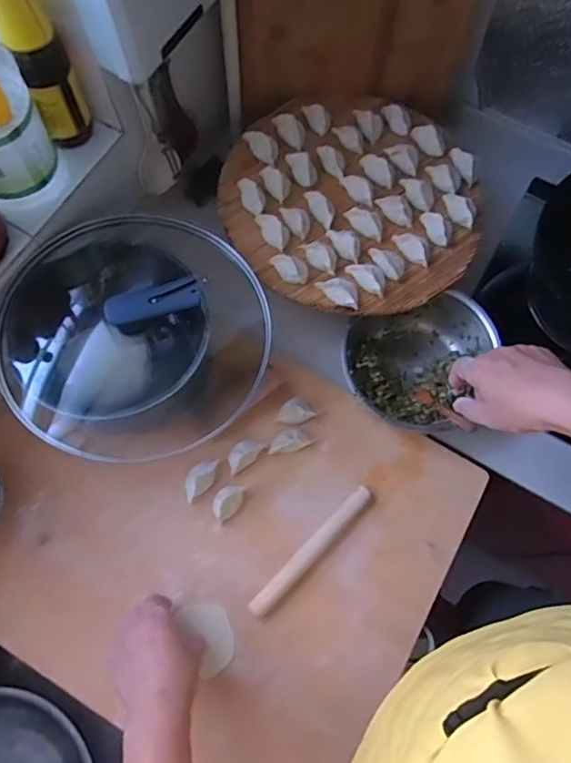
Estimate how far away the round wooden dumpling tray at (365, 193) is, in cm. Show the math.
Endpoints: (217, 205), (480, 205)
Actual size: about 38.4 cm
Size in the image = 480 - 217 = 263 px
Focal length: about 550 px
Distance from the camera = focal length * actual size / size in the image = 550 * 38.4 / 263 = 80.3 cm
